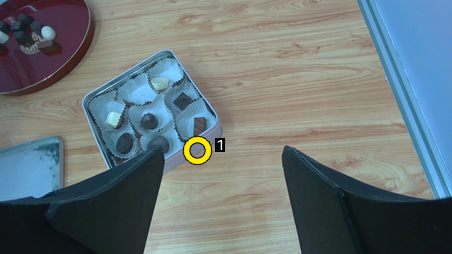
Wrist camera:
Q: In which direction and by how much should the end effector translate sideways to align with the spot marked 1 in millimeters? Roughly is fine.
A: Left 42 millimeters
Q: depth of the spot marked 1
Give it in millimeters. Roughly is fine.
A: 377 millimeters
